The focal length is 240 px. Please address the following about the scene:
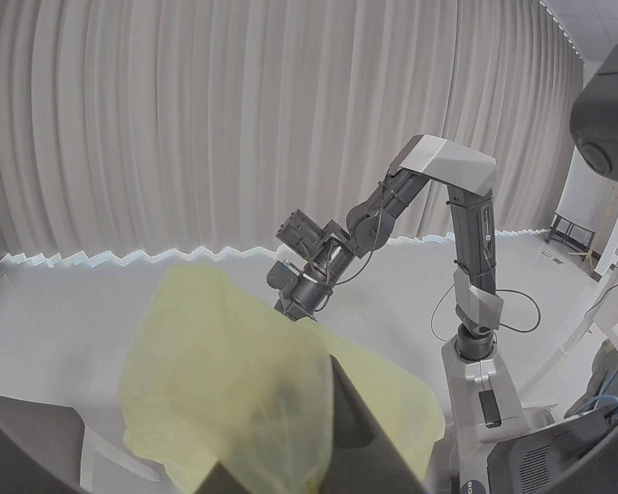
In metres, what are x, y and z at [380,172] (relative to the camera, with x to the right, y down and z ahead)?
(0.458, -0.475, 1.429)

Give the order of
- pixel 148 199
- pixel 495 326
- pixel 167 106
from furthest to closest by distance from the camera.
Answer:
pixel 148 199
pixel 167 106
pixel 495 326

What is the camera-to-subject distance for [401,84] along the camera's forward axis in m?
1.161

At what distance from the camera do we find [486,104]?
127.1 cm

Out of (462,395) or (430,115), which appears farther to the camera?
(430,115)

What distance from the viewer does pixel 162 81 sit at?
3.020 feet

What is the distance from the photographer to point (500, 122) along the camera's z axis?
1.393 meters

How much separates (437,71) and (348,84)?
62.2 cm

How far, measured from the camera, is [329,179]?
139.4cm

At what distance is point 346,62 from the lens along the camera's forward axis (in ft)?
3.474

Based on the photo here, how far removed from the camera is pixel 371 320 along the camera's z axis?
3.717 feet

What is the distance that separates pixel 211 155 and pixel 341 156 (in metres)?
0.748

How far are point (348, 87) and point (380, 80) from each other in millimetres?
202

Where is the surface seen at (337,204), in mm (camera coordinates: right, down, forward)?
(183, -271, 1487)

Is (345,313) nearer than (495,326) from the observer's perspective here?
No

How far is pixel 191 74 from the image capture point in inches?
37.92

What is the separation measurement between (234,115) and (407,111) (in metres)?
1.031

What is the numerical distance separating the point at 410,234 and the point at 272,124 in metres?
1.352

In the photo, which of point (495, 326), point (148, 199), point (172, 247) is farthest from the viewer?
point (172, 247)

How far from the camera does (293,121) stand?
46.86 inches

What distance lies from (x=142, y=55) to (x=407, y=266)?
204.4 cm

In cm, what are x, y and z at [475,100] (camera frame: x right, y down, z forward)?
(116.7, -100.2, 124.7)
